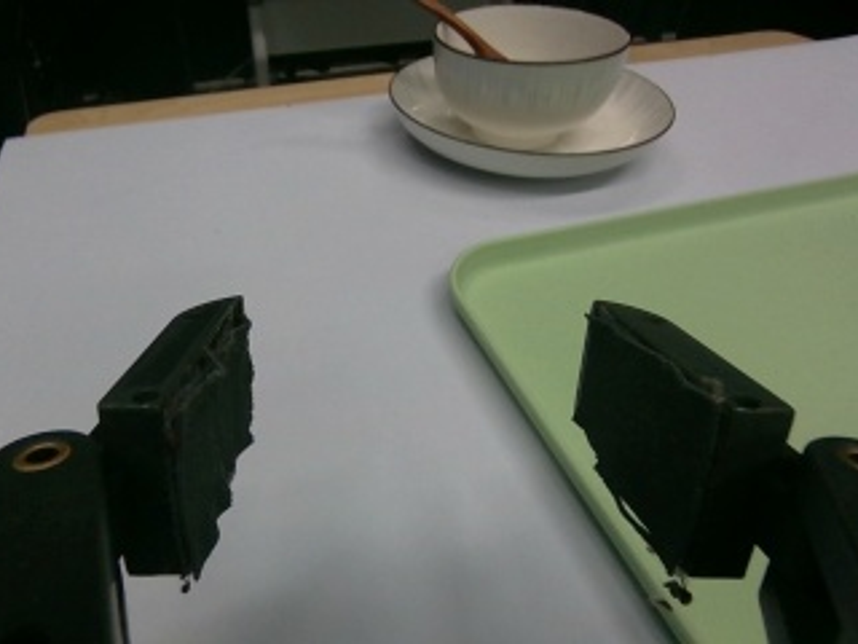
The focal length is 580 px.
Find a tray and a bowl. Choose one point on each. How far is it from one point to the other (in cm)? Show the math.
Tray: pixel (786, 272), depth ≈ 28.4 cm
Bowl: pixel (521, 97), depth ≈ 32.1 cm
Gap in the image plane ≈ 15.7 cm
Depth gap = 32.1 - 28.4 = 3.7 cm
Total distance = sqrt(gap in the image plane^2 + depth gap^2) = sqrt(15.7^2 + 3.7^2) = 16.1 cm
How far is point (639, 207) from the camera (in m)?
0.336
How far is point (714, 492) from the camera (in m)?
0.073
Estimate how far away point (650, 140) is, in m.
0.330
